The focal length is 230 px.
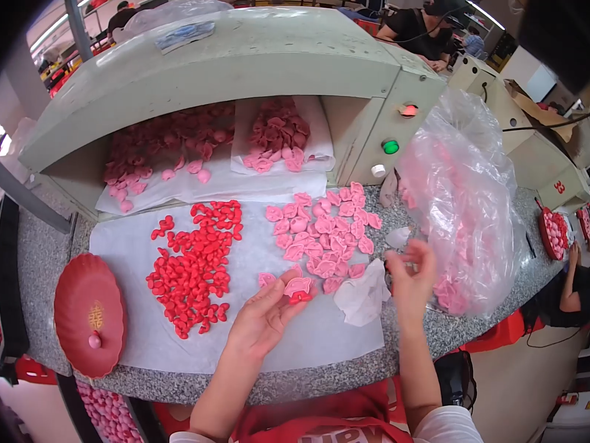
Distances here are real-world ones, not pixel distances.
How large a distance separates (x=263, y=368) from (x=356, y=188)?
1.243ft

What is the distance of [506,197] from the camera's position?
27.5 centimetres

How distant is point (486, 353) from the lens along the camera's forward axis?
57.3cm

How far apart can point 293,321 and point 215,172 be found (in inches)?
12.52

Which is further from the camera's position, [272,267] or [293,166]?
[293,166]

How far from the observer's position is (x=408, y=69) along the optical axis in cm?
20.7

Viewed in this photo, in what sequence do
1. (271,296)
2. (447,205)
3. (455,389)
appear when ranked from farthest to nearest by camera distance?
(455,389) → (447,205) → (271,296)

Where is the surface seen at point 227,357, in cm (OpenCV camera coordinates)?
(-8.9, 17.0, 24.0)

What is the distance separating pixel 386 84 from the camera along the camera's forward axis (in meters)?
0.233

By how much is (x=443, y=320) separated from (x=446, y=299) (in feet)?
0.154

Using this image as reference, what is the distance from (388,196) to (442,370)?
54.7 cm

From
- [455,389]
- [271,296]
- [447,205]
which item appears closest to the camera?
[271,296]

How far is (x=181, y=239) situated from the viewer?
376 millimetres

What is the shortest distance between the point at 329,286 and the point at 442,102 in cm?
48.9

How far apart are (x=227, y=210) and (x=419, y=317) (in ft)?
1.213

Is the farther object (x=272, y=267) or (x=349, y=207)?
(x=349, y=207)

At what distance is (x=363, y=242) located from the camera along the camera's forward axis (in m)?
0.400

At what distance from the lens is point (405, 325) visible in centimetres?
27.0

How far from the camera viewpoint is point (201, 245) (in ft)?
1.177

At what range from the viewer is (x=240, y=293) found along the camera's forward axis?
357mm

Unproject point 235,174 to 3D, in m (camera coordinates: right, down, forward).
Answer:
(-0.116, -0.093, 0.427)

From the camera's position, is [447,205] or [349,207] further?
[349,207]

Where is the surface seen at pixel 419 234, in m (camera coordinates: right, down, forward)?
(0.267, 0.024, 0.434)
